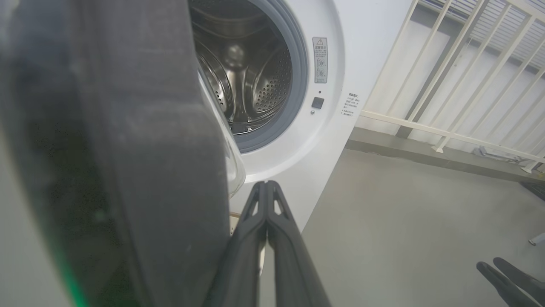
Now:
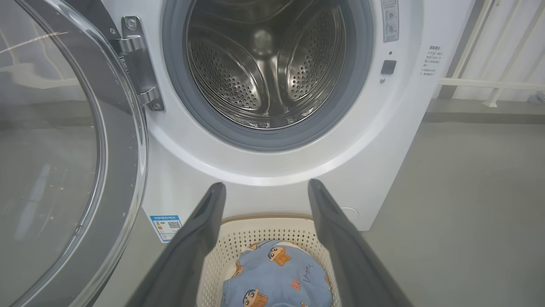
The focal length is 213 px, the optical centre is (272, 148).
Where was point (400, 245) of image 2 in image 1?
[321, 256]
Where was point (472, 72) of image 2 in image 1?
[426, 118]
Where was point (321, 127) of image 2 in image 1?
[260, 140]
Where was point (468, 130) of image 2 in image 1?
[413, 169]
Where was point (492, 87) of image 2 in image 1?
[441, 134]
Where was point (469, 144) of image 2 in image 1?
[410, 181]
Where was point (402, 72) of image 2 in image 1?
[328, 109]
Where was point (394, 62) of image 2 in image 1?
[322, 100]
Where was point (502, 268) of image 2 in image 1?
[403, 290]
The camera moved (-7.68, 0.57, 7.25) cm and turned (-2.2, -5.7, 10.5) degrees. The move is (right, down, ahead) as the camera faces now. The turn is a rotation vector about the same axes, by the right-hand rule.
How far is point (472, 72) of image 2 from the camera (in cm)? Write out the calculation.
Same point in image 1: (426, 118)
Lens distortion: too large to triangulate
Depth ≈ 119.7 cm
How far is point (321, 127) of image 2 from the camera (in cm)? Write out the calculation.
Same point in image 1: (260, 140)
Lens distortion: small
With the camera's turn undone = (260, 140) rotated by (2.2, 5.7, -10.5) degrees = (279, 132)
Disparity in x = 279 - 321 = -42 px
Pixels from centre = 279 - 272 = 7 px
Depth = (focal length × move right - pixels from centre × move ahead) / disparity = (213 × (-7.68) - 7 × 7.25) / (-42) = (-1635.84 - 50.75) / (-42) = -1686.59 / (-42) = 40.2 cm
